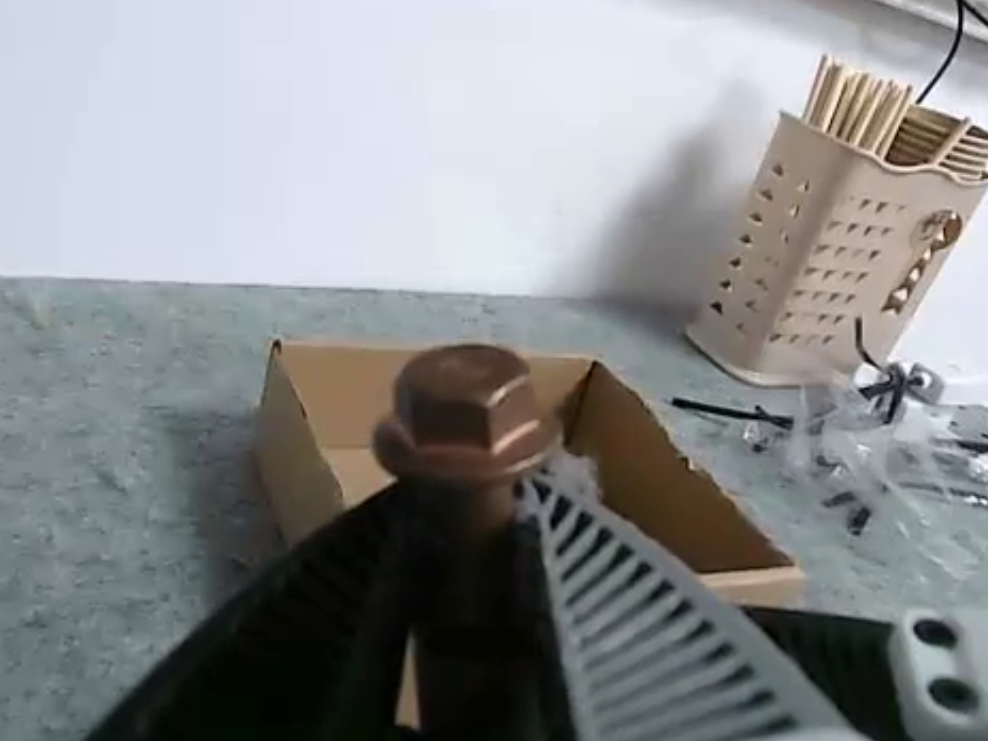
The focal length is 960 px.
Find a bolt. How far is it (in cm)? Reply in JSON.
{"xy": [465, 412], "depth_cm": 11.0}
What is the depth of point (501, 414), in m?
0.11
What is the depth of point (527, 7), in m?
0.60
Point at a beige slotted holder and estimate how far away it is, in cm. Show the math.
Position in the image: (837, 233)
Endpoints: (780, 384), (881, 159)
Apparent size = √((881 − 780)² + (384 − 159)²) = 247 px
Actual size ≈ 17.5 cm
Distance = focal length × actual size / apparent size = 960 × 17.5 / 247 = 68.0 cm
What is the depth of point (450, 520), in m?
0.12
